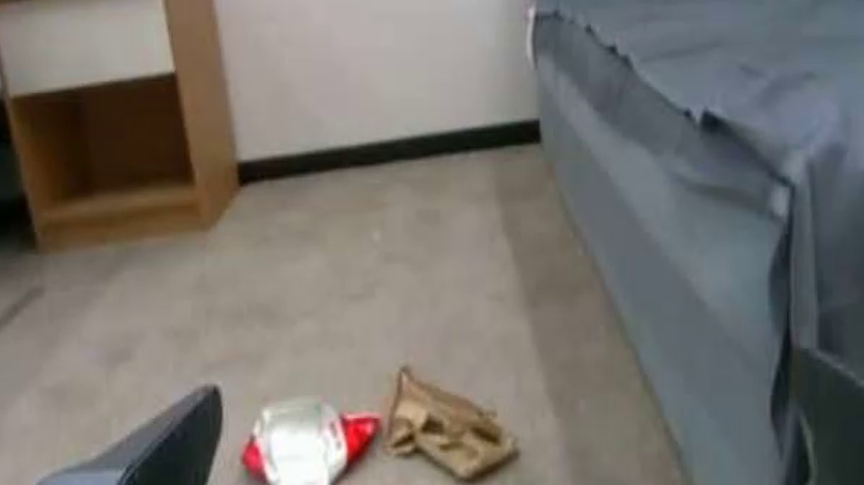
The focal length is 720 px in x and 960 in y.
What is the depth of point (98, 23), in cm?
149.7
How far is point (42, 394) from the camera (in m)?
1.060
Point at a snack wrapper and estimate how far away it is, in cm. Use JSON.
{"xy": [299, 449], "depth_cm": 81.2}
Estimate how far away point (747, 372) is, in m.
0.485
